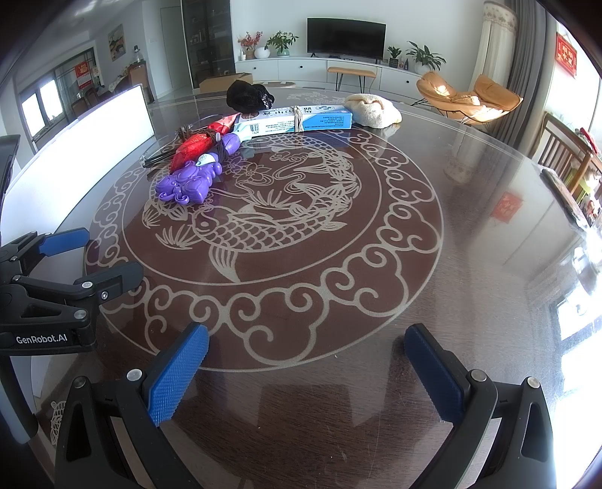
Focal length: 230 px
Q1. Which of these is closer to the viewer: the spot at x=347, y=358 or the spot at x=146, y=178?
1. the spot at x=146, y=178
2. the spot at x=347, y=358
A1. 2. the spot at x=347, y=358

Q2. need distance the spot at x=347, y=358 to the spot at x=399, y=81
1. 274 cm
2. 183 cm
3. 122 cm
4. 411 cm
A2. 1. 274 cm

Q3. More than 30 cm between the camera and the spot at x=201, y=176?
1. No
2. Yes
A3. 1. No

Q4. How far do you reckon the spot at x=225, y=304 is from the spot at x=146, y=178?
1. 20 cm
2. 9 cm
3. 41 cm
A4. 1. 20 cm

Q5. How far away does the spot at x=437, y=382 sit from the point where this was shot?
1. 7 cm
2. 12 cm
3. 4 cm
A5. 1. 7 cm

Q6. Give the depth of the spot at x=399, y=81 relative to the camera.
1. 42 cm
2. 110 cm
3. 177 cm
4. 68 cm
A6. 3. 177 cm

